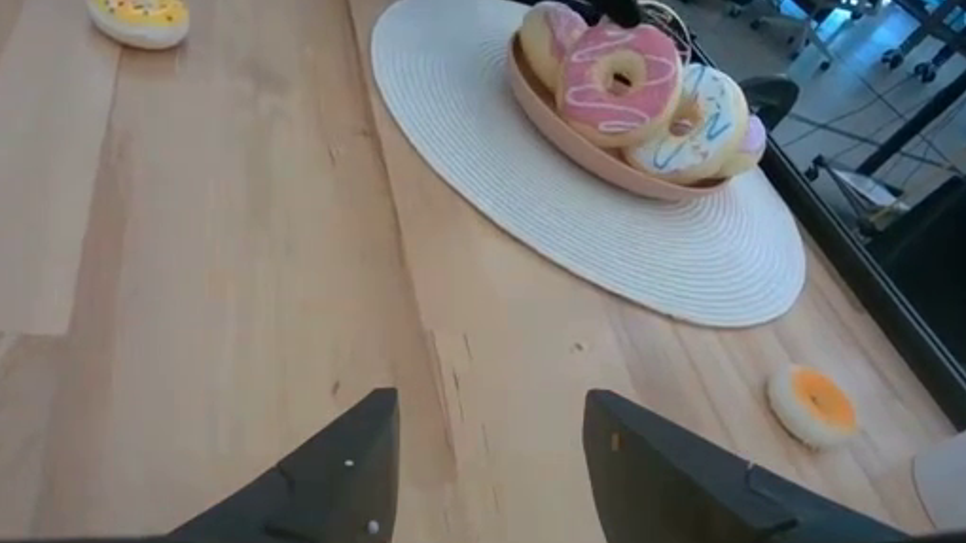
(1) Please indicate whether the white-frosted orange toy donut at (x=137, y=10) is to the right or left of the gripper jaws in the image.
a) right
b) left
Solution: b)
(2) Which way along the left-right axis of the frame is the hand from the pink donut at (x=622, y=72)?
a) left
b) right
Solution: a)
(3) Will moving the gripper forward by 40 cm overshoot the white-frosted orange toy donut at (x=137, y=10) at the fingertips?
a) Yes
b) No
Solution: a)
